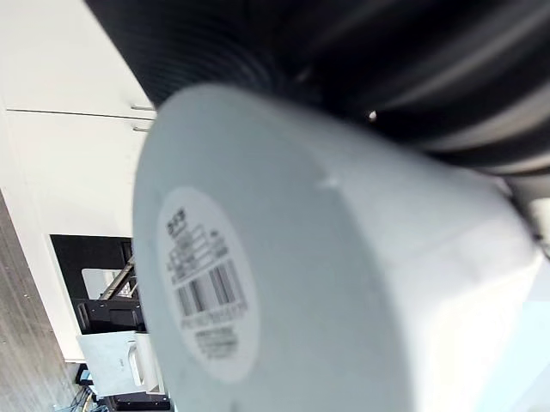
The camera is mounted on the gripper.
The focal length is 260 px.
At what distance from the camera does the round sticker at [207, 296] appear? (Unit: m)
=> 0.080 m.
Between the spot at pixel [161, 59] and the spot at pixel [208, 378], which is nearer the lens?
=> The spot at pixel [161, 59].
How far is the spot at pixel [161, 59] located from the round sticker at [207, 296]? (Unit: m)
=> 0.066 m.
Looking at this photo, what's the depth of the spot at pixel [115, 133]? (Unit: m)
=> 0.821 m.
